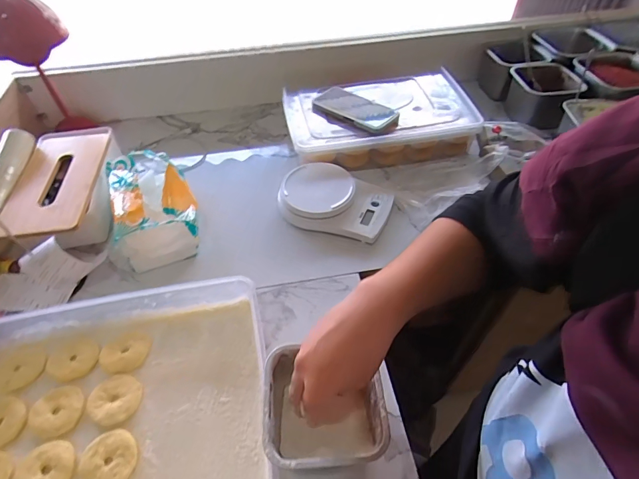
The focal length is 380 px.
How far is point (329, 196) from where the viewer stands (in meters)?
0.63

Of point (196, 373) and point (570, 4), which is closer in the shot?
point (196, 373)

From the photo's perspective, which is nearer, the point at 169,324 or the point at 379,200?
the point at 169,324

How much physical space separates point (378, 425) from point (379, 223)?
329mm

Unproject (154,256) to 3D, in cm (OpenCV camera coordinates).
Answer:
(-25.5, 2.6, 58.8)

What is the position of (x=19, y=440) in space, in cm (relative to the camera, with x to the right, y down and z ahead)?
(-33.8, 22.7, 42.8)

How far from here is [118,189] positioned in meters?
0.61

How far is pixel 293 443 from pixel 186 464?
4.85 inches

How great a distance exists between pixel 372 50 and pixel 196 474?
2.671ft

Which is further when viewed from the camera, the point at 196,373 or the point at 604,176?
the point at 196,373

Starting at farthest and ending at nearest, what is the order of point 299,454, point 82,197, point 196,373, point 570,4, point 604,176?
1. point 570,4
2. point 82,197
3. point 196,373
4. point 299,454
5. point 604,176

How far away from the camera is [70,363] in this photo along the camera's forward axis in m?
0.49

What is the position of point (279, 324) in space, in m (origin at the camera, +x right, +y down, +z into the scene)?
(-0.055, 0.119, 0.531)

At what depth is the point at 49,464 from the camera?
16.07 inches

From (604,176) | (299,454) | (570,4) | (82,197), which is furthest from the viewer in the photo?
(570,4)

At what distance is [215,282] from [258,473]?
0.751 feet

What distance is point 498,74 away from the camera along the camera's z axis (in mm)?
801

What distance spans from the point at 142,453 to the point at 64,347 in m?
0.19

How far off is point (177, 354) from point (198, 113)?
59.2 centimetres

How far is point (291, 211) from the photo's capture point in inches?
24.73

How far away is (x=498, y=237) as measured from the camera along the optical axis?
32.1cm

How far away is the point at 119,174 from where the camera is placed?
61.7 centimetres

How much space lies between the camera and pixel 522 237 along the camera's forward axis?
0.28m
